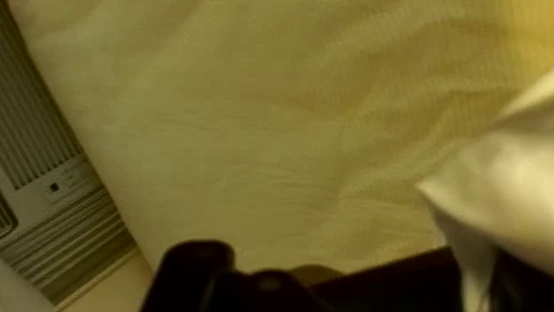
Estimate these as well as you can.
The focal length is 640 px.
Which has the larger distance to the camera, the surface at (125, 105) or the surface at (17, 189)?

The surface at (17, 189)

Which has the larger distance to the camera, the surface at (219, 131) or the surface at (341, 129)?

The surface at (219, 131)

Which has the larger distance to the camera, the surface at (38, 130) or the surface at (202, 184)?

The surface at (38, 130)

